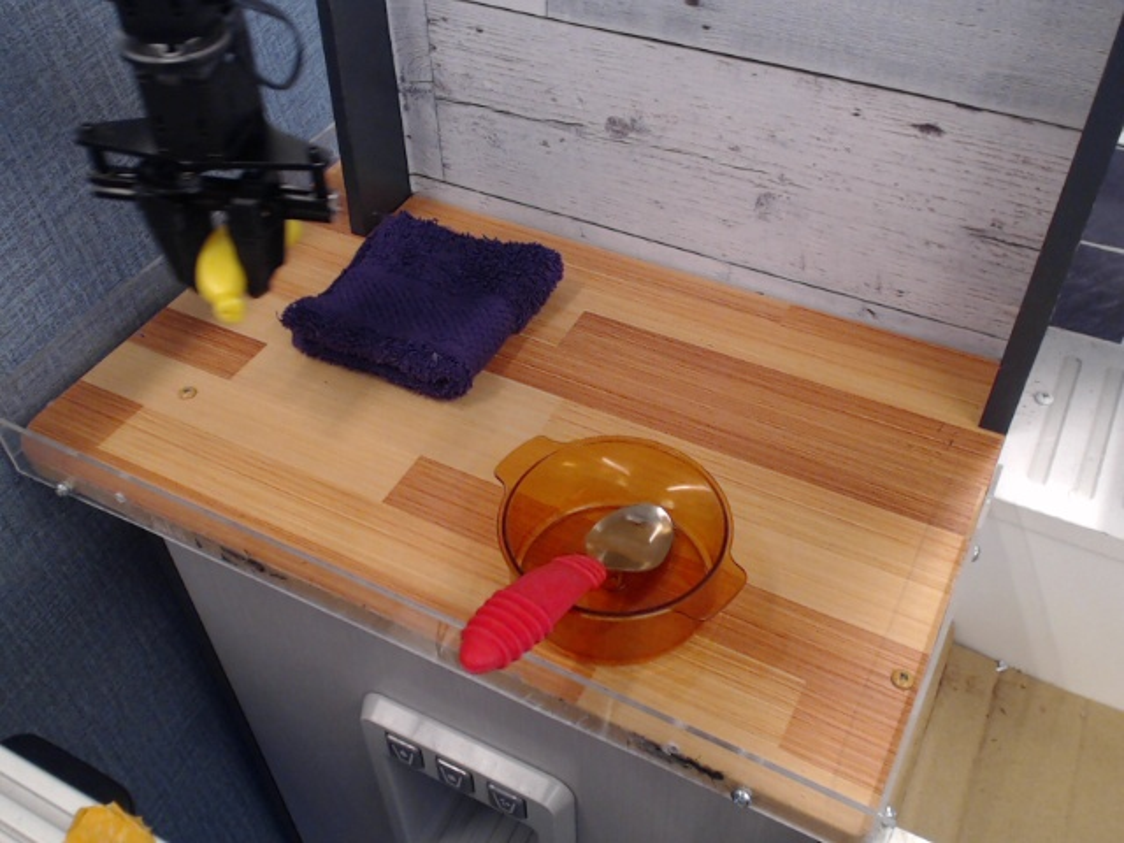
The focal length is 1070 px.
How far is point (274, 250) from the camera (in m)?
0.462
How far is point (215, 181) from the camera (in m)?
0.432
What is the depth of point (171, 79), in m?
0.387
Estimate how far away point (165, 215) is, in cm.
42.7
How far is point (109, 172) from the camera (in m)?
0.434
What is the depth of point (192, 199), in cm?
43.2
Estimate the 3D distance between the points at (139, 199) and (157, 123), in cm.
3.6
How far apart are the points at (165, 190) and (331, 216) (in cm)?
6.6
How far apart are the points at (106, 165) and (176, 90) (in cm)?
6.3
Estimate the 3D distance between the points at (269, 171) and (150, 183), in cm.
4.7
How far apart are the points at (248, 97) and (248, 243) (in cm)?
5.7
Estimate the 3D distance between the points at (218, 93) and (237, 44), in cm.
2.5
